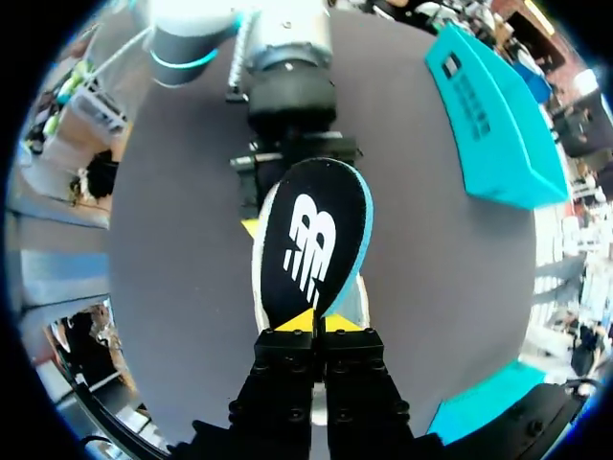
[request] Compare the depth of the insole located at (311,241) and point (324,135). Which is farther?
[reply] point (324,135)
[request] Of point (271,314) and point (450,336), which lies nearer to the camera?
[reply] point (271,314)
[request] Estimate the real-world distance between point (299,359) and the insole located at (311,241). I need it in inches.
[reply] 2.6 inches
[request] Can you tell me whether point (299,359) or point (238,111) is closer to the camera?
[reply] point (299,359)
